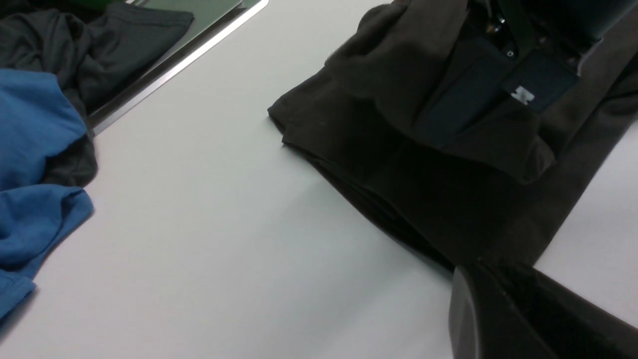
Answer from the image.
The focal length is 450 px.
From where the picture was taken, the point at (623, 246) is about 12.4 inches away.
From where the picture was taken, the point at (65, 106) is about 15.4 inches away.
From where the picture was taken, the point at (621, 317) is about 11.8 inches away.
